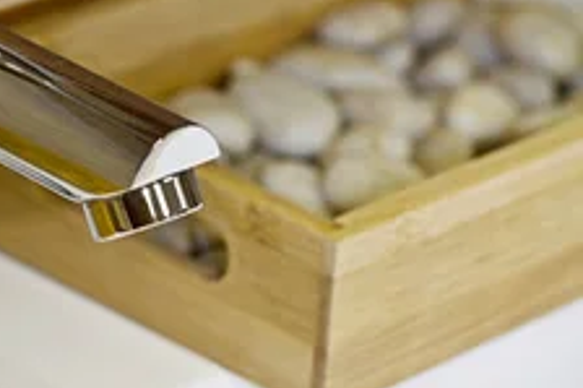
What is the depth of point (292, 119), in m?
1.030
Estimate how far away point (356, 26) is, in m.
1.082
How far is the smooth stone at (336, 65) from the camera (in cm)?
105.9
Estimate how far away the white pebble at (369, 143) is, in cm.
102.5
